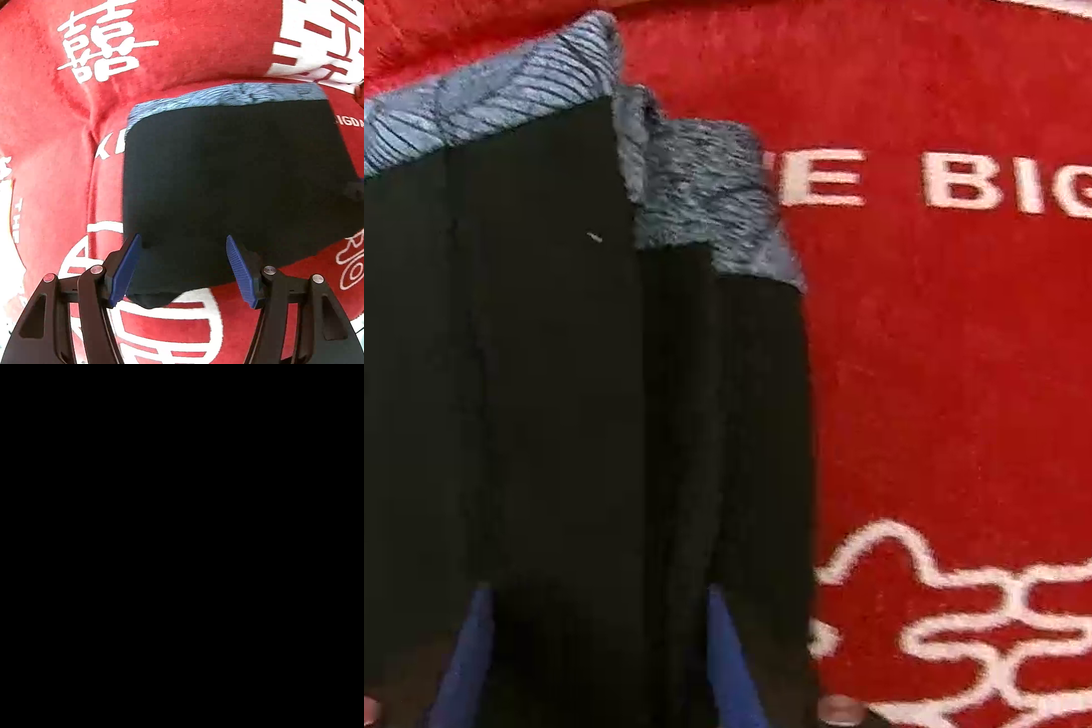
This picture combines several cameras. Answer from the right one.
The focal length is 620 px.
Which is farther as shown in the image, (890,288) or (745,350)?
(890,288)

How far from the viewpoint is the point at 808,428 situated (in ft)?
0.485

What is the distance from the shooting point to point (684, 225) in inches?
5.79

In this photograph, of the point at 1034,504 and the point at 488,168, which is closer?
the point at 488,168

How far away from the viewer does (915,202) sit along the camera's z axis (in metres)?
0.198

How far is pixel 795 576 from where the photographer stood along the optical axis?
0.445 feet

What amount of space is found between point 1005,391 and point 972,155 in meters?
0.087

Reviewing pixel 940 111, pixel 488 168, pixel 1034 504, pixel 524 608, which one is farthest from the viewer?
pixel 940 111

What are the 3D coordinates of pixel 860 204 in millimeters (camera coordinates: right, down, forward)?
(45, -53, 200)

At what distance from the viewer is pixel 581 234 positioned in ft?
0.414

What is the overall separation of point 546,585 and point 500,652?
1.7 centimetres

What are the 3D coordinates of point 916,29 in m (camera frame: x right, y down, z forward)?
(0.086, -0.141, 0.227)

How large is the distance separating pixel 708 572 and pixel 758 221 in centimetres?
8.8

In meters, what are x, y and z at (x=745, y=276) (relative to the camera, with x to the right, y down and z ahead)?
(0.005, -0.021, 0.150)

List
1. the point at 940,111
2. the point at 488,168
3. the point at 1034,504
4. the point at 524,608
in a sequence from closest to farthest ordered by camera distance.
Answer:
the point at 524,608, the point at 488,168, the point at 1034,504, the point at 940,111

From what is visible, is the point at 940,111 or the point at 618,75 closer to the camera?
the point at 618,75

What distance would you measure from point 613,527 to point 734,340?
0.052 metres

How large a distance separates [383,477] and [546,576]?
46mm

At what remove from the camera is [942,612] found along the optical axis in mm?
154

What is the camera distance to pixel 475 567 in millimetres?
111

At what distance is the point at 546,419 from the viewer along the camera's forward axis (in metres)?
0.118

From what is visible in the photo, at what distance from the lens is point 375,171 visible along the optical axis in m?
0.141

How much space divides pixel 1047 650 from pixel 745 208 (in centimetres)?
14.7
